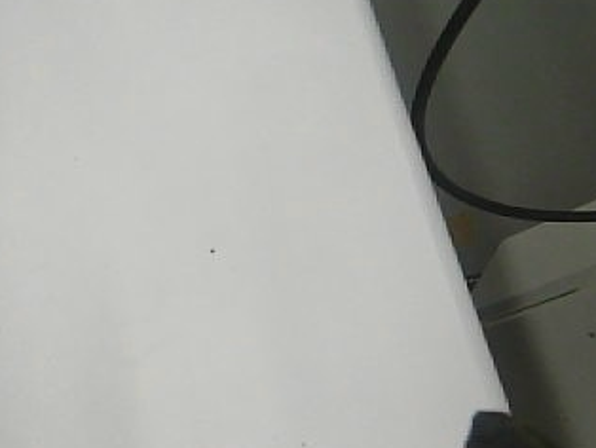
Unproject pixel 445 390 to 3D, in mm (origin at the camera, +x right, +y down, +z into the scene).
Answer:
(48, 55, 310)

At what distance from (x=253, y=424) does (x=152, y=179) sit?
0.305 feet

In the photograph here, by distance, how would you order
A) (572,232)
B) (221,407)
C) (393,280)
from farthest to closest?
(572,232) → (393,280) → (221,407)

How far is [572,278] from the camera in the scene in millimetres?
789

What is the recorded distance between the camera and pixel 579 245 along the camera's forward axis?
84.6 centimetres

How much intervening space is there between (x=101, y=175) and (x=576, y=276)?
0.543 metres

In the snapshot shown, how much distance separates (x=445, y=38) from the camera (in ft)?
1.225

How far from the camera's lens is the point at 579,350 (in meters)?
0.691

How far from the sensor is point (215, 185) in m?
0.328

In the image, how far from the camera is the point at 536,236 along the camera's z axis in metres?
0.928

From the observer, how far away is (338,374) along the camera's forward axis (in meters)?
0.308

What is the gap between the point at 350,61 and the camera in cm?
35.2

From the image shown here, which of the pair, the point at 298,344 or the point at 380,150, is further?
the point at 380,150

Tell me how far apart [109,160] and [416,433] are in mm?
141

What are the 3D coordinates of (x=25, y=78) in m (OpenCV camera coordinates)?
(-0.100, -0.053, 0.335)

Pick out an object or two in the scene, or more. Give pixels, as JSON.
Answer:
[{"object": "black cable", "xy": [420, 103]}]

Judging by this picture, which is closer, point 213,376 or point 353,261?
point 213,376

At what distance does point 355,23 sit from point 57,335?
161 mm
